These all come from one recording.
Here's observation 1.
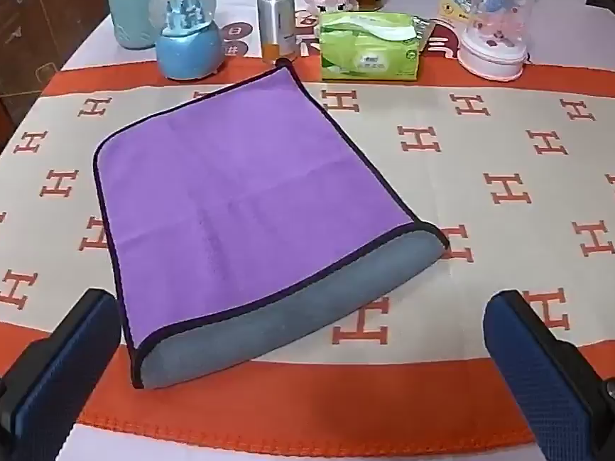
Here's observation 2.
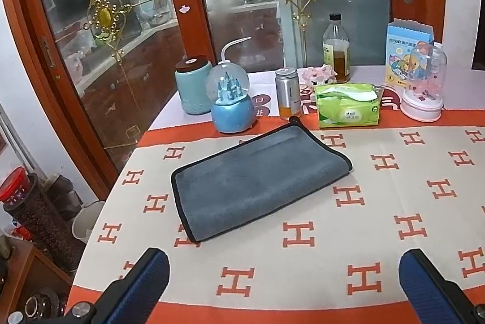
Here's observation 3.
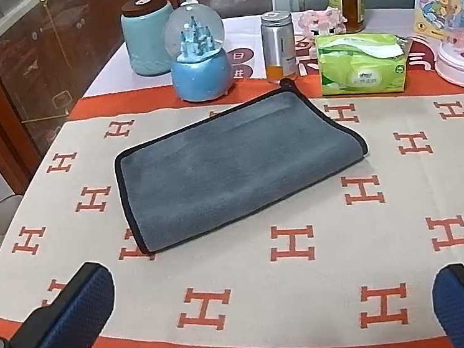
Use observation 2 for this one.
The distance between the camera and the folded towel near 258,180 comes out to 47.9 cm.
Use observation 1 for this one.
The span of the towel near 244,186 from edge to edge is 29.1 cm.
